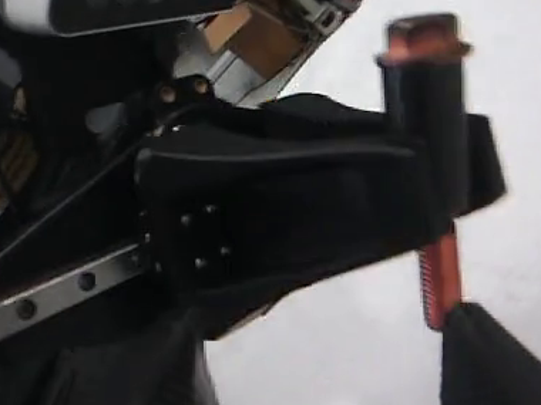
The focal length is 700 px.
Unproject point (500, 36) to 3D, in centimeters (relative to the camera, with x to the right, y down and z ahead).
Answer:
(16.7, -12.1, 49.1)

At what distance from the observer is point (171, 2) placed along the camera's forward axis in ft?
0.586

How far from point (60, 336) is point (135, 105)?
0.198ft

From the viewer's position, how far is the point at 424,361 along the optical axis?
0.349 ft

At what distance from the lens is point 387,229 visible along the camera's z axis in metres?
0.134

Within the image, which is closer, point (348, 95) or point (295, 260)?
point (295, 260)

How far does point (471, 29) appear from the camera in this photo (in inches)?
20.64

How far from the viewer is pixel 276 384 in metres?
0.464

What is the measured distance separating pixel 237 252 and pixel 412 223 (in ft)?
0.138

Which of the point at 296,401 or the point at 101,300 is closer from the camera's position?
the point at 101,300

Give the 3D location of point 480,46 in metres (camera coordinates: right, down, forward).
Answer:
(0.156, -0.116, 0.505)

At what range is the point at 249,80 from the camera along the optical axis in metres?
2.546

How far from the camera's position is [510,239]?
0.385 m

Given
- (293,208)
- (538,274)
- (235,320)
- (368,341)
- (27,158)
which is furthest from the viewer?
(368,341)

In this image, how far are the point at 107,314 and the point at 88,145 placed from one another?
1.84 inches

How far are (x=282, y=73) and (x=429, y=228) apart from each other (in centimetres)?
227.2

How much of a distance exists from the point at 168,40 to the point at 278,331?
13.19 inches

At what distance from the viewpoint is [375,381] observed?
1.318ft

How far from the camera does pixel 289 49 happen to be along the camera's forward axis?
231.4 cm

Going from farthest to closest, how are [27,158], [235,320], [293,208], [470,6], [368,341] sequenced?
[470,6], [368,341], [27,158], [235,320], [293,208]

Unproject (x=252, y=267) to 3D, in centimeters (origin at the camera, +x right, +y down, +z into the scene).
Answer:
(-0.4, 1.4, 15.4)
